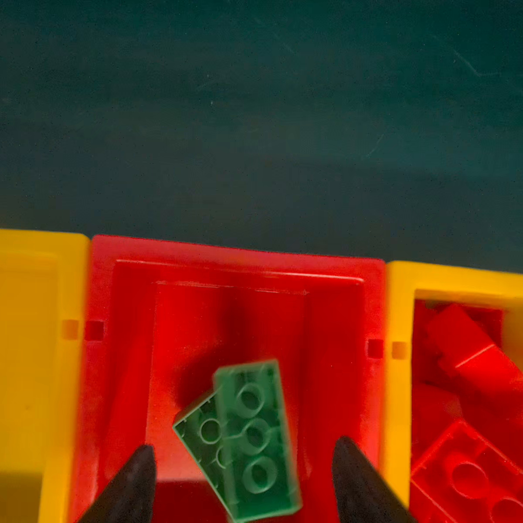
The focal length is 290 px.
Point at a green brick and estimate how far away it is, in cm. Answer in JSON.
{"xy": [259, 473], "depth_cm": 13.6}
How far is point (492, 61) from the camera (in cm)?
21.9
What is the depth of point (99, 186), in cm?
19.3
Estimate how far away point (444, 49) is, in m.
0.217
